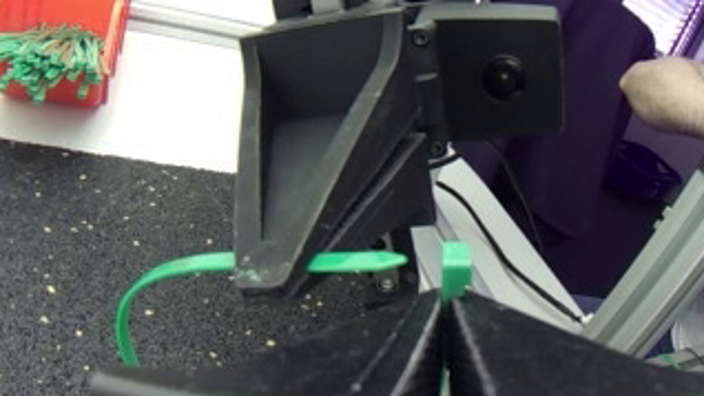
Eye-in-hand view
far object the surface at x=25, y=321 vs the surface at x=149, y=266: the surface at x=149, y=266
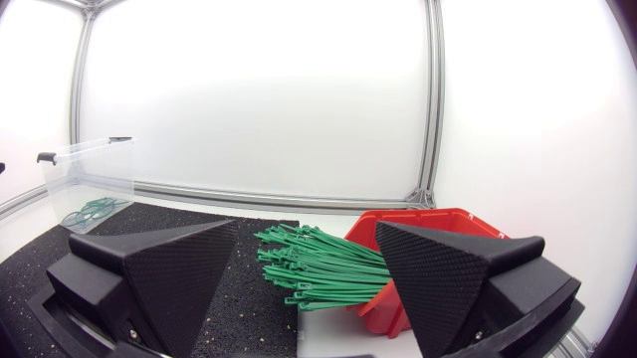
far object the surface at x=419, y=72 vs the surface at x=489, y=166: the surface at x=419, y=72
